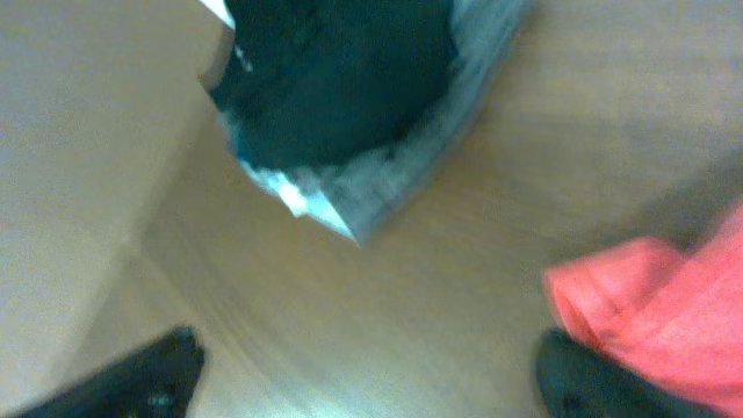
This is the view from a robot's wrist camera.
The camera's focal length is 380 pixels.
Please report the left/right offset of the cloth located at (648,300) from the gripper.
1. 133mm right
2. 133mm left
1
Approach-axis distance from fingertips to the cloth located at (648,300), please.
1. 24mm
2. 72mm
3. 42mm
4. 14mm
2
